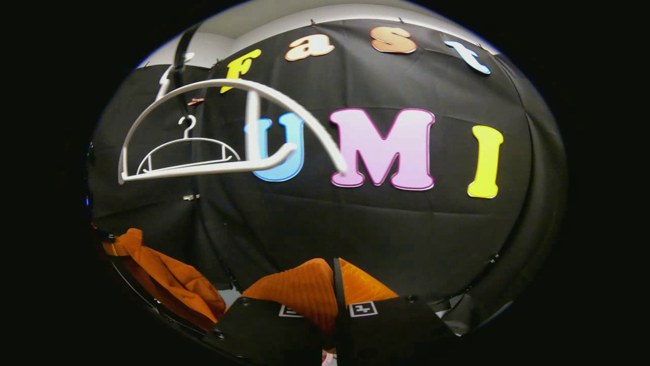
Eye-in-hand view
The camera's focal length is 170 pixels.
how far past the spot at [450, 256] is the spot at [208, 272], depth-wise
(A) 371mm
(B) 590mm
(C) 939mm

(A)

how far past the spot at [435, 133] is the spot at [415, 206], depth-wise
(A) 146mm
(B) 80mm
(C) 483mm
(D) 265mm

(B)

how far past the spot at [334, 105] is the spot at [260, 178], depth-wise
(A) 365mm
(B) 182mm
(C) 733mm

(B)

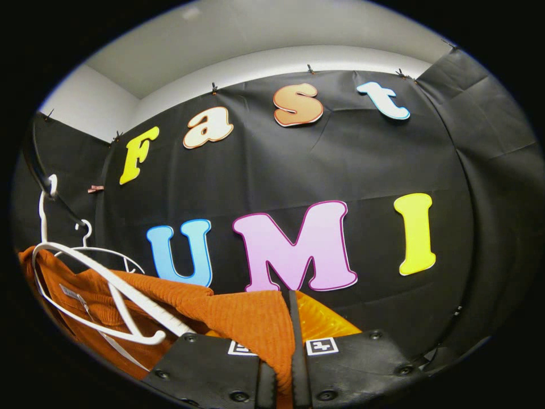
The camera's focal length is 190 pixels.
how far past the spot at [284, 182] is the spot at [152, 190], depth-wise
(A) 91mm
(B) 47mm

(A)

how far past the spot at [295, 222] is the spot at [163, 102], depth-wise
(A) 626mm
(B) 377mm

(A)

